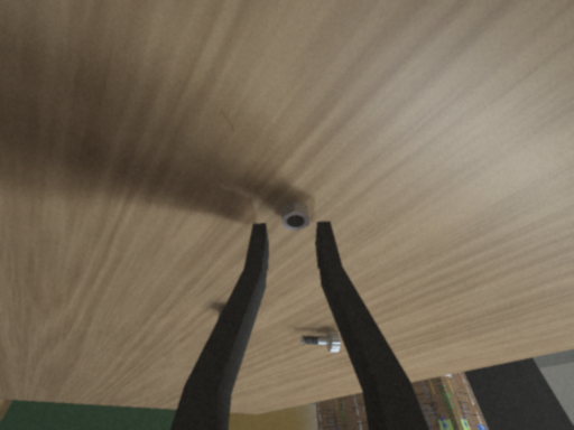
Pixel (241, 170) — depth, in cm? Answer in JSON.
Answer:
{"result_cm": 11.0}
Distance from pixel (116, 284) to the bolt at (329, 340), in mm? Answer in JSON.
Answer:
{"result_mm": 185}
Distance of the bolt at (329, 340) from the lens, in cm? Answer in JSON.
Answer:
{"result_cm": 24.4}
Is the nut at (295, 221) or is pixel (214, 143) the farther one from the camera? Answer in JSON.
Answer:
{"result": "nut at (295, 221)"}
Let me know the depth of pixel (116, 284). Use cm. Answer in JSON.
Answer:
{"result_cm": 18.0}
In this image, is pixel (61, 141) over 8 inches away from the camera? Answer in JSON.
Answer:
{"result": false}
